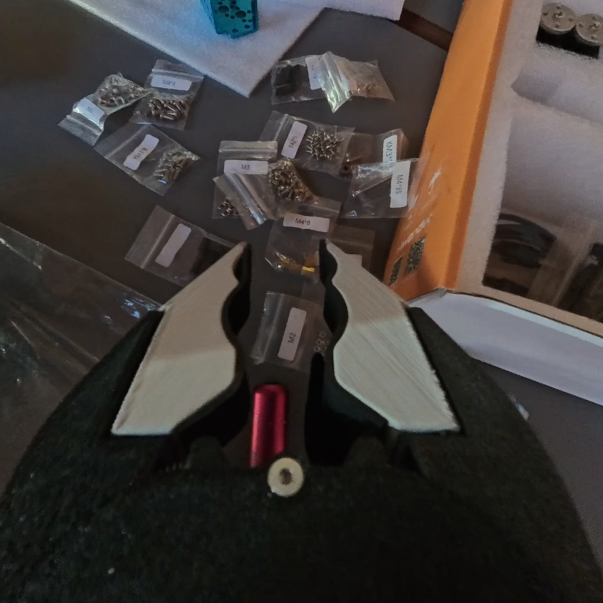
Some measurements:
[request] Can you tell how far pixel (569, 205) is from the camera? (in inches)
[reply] 7.1
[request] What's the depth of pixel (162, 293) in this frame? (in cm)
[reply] 19.0
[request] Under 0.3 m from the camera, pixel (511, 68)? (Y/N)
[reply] Y.
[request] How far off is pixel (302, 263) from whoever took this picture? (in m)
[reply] 0.197
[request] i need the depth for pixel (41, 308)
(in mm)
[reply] 184
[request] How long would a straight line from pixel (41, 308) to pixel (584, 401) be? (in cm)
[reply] 32.3
